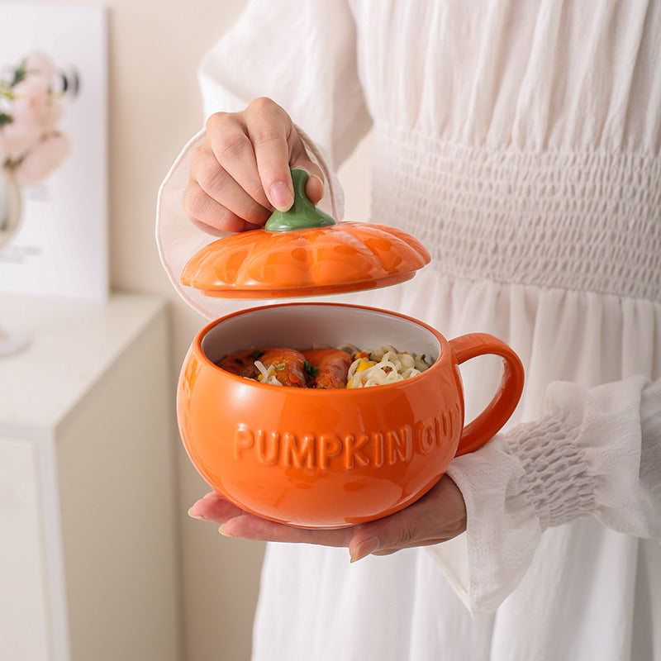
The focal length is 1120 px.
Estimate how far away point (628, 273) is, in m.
0.699
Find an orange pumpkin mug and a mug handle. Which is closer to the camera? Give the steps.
Orange pumpkin mug: pixel (333, 424), depth ~ 52.1 cm
Mug handle: pixel (502, 392), depth ~ 60.0 cm
Depths: 52.1 < 60.0
Closer: orange pumpkin mug
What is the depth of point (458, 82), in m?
0.697
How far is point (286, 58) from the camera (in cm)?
80.0
